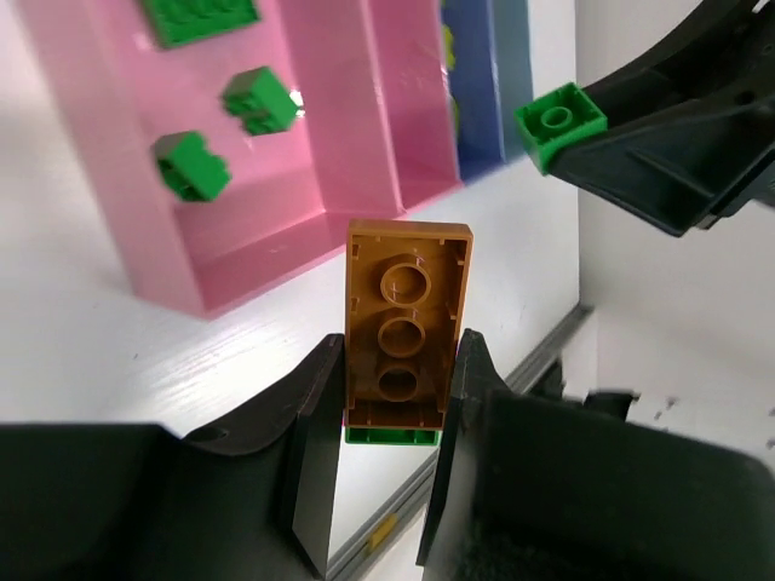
Give me the width of the orange lego at pixel [407, 266], please.
A. 9.9 centimeters
B. 5.6 centimeters
C. 3.1 centimeters
D. 17.6 centimeters
Answer:
C
Could you tell me whether the small green curved brick at pixel [254, 97] would fit into a gap 8 centimeters wide?
A. Yes
B. No
Answer:
A
Of the green lego at pixel [563, 118] and the small green curved brick at pixel [254, 97], which has the smaller depth?
A. the green lego
B. the small green curved brick
Answer:
A
